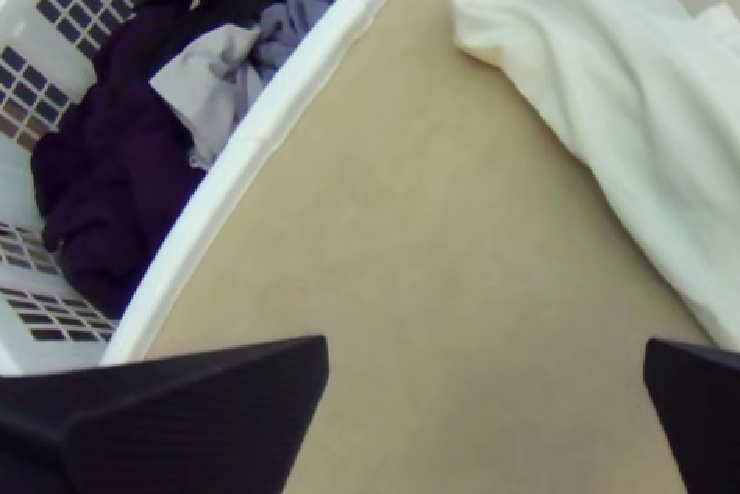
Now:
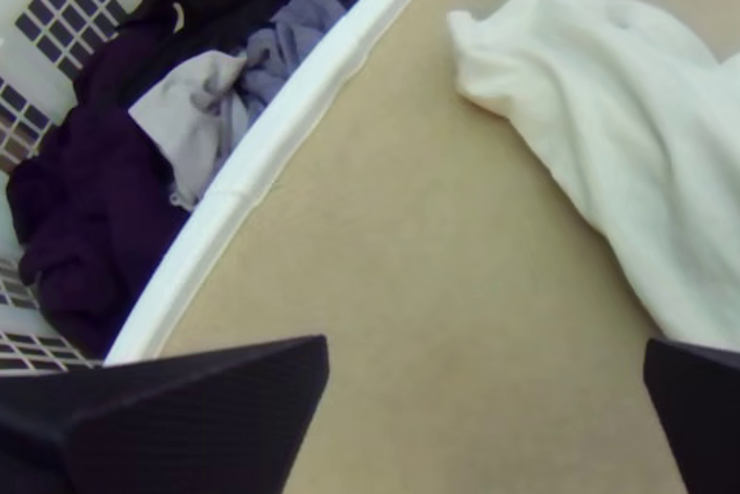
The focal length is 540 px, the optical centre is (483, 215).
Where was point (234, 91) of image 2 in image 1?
[249, 62]
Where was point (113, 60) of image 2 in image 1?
[132, 36]
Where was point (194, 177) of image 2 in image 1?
[213, 139]
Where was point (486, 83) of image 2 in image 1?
[479, 36]
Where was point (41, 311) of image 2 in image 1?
[63, 276]
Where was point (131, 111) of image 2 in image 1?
[152, 82]
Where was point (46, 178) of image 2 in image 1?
[68, 150]
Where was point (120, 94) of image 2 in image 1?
[141, 66]
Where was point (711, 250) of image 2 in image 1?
[686, 179]
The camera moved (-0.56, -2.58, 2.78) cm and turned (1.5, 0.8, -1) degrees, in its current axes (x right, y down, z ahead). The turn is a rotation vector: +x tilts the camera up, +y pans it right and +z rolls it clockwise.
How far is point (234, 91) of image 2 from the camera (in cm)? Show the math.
In image 1: (249, 62)
Lens distortion: too large to triangulate
Depth by eye ≈ 40.4 cm
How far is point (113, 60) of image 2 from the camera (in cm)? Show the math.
In image 1: (132, 36)
Lens distortion: too large to triangulate
Depth by eye ≈ 39.0 cm
